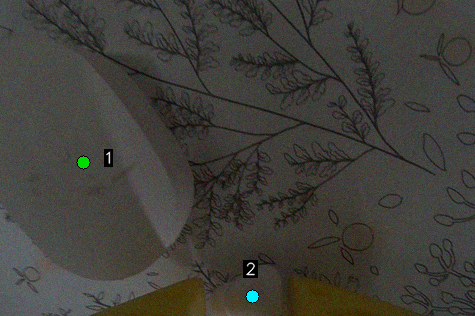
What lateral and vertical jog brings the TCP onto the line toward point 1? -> left: 3.5 cm / up: 4.7 cm
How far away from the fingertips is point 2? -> 0.8 cm
